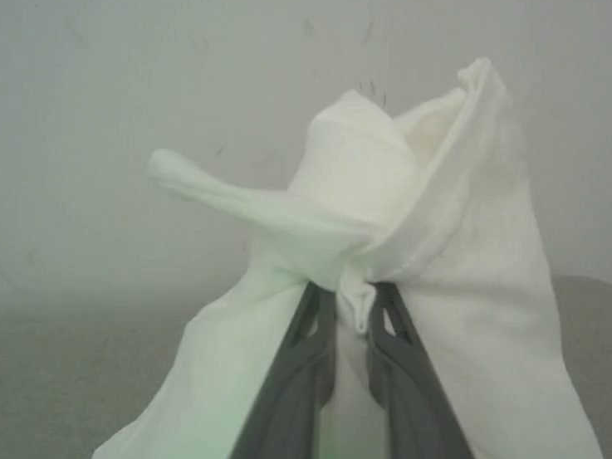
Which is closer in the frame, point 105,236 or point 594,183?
point 105,236

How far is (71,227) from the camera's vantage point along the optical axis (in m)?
0.469

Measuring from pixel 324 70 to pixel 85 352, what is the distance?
335 mm

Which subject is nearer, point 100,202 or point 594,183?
point 100,202

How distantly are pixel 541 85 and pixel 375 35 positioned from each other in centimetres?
21.7

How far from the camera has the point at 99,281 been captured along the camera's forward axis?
1.698ft

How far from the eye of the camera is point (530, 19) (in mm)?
386

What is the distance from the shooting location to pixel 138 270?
0.516 m

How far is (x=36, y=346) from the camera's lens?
38.0cm

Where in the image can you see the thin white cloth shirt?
[417, 211]

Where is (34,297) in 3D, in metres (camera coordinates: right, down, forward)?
(-0.315, 0.080, 0.516)

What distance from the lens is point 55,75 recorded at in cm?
38.0

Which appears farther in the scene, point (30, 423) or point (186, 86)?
point (186, 86)

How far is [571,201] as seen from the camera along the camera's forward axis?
1.858 feet

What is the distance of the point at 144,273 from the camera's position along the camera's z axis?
520 mm

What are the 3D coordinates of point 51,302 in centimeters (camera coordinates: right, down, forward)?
(-30.0, 8.7, 52.4)

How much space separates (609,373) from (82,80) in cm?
59.9

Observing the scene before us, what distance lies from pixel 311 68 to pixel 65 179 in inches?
10.57
